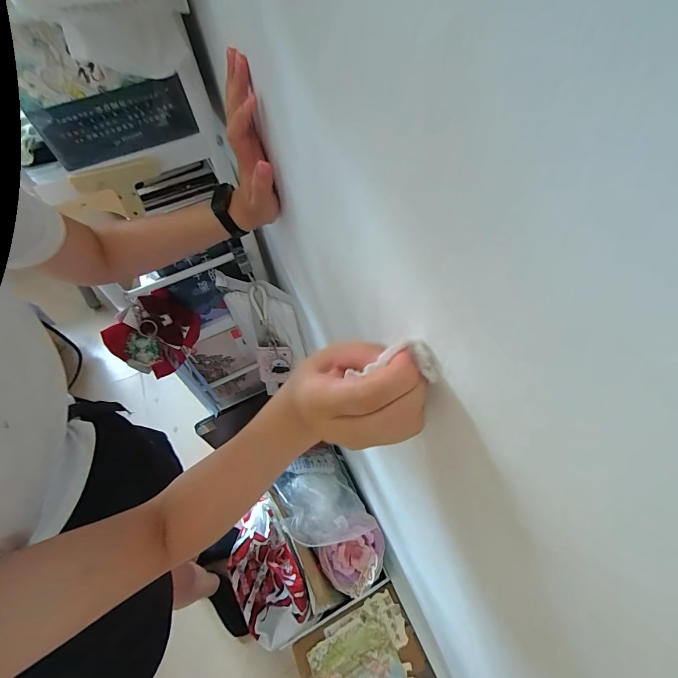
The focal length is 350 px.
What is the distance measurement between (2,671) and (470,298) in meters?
0.602

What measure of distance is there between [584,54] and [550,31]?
40 mm

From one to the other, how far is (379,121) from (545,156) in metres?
0.180

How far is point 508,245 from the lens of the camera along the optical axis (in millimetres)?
483

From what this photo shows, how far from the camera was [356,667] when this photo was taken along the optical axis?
84.2 centimetres

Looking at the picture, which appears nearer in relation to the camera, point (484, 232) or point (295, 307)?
point (484, 232)

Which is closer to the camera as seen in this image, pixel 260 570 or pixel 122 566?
pixel 122 566

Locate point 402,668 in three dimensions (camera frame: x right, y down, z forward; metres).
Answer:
(0.151, 0.791, 0.833)

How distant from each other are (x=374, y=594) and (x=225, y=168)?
41.06 inches

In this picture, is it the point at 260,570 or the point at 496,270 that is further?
the point at 260,570

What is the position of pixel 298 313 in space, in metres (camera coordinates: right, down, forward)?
(-0.073, -0.045, 0.620)

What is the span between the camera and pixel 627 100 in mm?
295

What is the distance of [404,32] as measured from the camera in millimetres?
274

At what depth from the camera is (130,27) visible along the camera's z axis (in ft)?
1.070

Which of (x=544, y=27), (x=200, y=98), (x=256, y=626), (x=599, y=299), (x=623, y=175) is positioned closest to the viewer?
(x=544, y=27)

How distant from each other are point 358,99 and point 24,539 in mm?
479

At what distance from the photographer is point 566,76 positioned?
0.923 ft

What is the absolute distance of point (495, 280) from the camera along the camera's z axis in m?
0.526

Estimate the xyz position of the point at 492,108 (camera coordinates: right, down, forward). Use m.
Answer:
(0.145, -0.217, 0.328)

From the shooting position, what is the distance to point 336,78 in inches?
13.78

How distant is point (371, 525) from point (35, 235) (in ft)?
2.599

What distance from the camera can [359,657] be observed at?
85.3cm

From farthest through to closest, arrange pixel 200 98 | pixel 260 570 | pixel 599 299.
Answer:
pixel 260 570
pixel 599 299
pixel 200 98
